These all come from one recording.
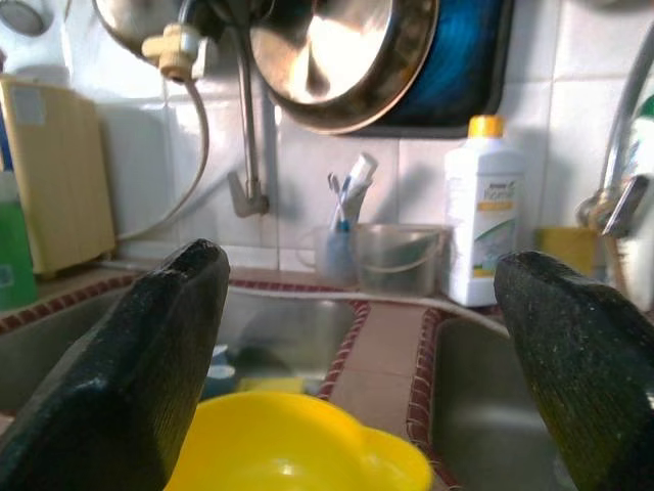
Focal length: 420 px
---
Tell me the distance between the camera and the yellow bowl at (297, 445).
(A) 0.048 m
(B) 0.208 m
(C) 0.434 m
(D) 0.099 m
B
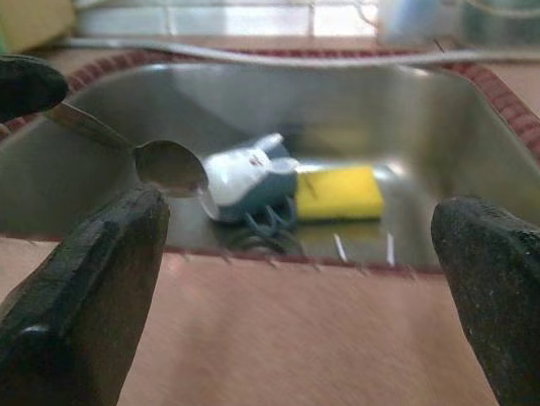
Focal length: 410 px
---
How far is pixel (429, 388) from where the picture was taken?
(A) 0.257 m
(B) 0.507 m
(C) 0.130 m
C
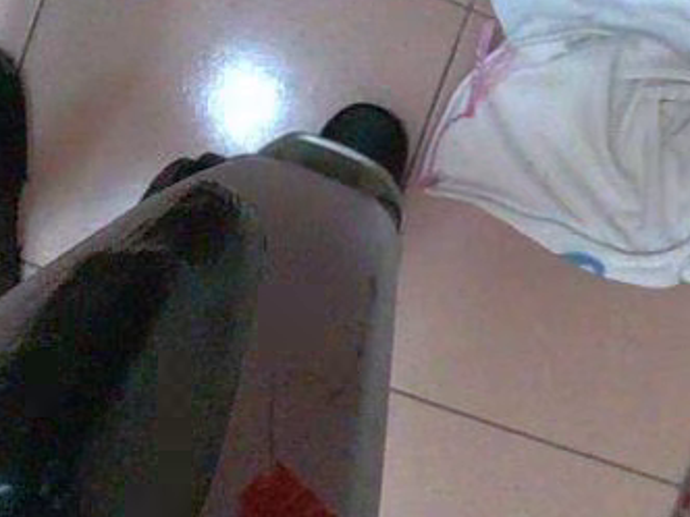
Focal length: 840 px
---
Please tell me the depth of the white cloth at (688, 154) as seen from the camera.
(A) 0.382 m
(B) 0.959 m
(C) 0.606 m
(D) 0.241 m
C
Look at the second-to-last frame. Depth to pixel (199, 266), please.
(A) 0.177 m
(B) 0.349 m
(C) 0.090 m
A
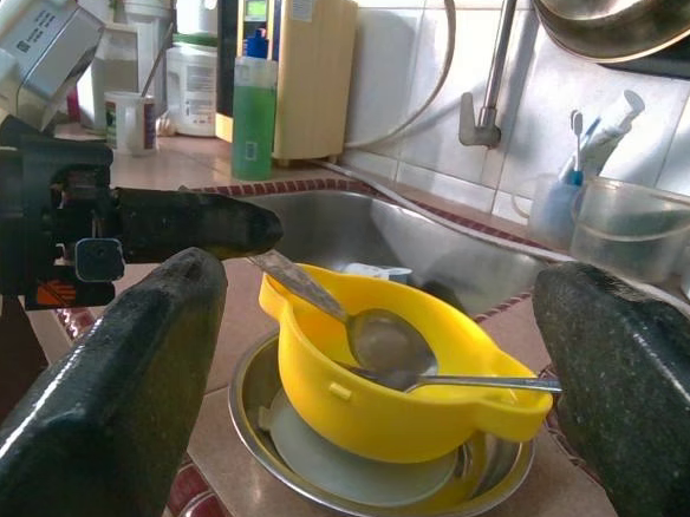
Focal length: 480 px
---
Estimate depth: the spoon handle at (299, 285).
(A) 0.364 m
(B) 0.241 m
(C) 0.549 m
B
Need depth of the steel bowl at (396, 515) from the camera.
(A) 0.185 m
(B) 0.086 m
A
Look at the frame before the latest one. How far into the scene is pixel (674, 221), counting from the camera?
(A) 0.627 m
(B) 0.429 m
A
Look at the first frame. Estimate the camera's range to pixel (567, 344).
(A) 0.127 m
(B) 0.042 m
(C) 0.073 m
C
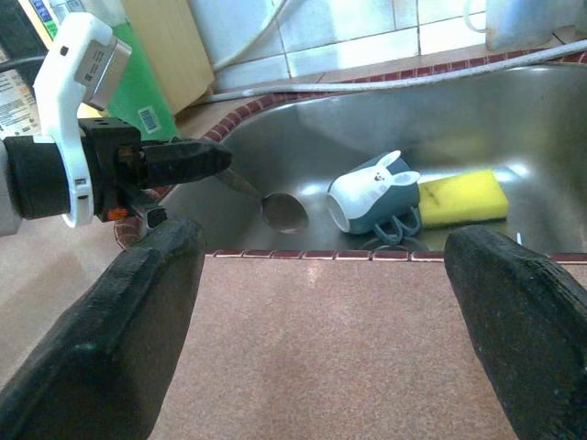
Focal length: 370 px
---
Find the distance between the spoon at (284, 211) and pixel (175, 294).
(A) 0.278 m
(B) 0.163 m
A
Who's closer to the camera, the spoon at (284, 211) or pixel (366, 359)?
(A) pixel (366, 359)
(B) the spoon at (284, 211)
A
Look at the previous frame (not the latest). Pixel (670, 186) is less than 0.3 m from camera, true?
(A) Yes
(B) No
B
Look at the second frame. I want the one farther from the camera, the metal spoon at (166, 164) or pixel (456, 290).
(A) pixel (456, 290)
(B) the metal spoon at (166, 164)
B
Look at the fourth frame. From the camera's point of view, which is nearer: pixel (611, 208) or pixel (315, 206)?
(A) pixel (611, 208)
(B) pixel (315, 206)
A
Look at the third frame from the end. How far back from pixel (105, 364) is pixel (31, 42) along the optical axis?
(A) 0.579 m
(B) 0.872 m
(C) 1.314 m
A
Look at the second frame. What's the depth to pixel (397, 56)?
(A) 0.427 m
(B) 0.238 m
A
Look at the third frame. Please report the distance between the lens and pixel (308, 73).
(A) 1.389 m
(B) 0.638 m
B
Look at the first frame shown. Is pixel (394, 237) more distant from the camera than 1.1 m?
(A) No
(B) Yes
A
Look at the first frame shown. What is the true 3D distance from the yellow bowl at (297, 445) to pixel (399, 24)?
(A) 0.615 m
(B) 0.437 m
B
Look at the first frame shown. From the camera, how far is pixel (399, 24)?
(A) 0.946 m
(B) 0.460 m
B
